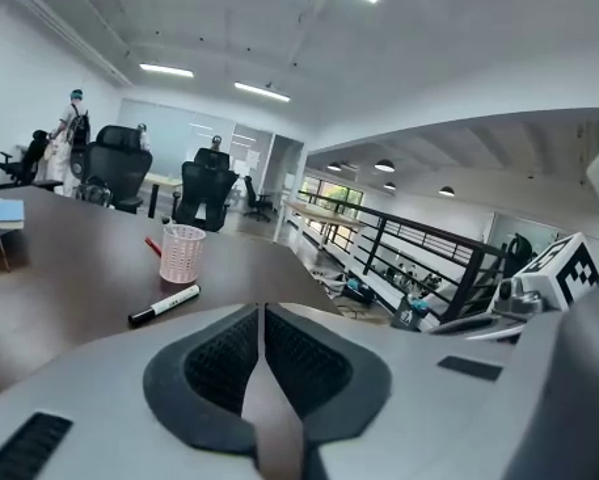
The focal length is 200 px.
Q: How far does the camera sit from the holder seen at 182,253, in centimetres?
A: The depth is 34.1 centimetres.
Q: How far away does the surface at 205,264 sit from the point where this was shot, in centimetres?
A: About 47.0 centimetres from the camera.
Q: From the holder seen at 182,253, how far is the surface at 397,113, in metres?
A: I'd say 3.395 metres.
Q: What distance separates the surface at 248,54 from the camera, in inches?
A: The depth is 121.6 inches.
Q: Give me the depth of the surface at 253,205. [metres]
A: It's roughly 5.017 metres from the lens.
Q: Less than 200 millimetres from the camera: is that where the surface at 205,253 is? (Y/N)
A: N
